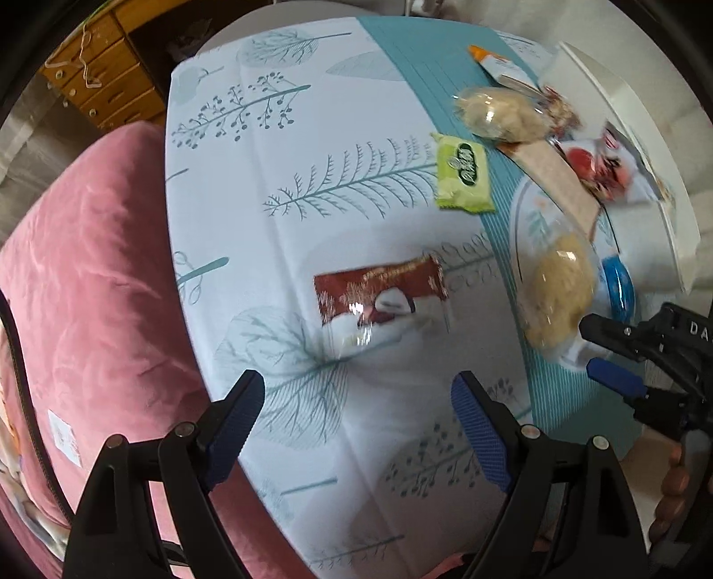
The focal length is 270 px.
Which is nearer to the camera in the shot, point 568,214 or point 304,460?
point 304,460

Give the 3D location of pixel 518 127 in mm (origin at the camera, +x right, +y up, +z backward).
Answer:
(133, 143, -161)

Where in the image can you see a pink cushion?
(89, 290)

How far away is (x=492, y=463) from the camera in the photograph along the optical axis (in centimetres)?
6.6

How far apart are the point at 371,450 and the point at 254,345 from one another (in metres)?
0.105

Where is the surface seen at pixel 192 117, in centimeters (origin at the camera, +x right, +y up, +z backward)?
(-14.6, 16.6, -17.3)

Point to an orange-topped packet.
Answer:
(498, 62)

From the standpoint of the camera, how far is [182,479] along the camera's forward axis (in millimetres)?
49

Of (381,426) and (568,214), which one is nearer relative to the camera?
(381,426)

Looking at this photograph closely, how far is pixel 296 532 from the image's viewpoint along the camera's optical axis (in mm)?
157

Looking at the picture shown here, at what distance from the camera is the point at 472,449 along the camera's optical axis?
0.173 meters

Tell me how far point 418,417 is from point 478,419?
98 mm

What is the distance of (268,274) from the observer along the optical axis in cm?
17.0

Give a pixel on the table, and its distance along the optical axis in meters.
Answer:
[267,177], 0.175 meters

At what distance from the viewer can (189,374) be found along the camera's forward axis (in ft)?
1.220

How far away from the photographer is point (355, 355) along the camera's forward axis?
0.171 metres

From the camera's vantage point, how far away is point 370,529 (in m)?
0.163

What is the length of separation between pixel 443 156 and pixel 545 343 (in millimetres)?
157

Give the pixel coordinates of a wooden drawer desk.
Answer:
[98, 75]

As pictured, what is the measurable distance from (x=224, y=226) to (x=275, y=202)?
3.9 cm
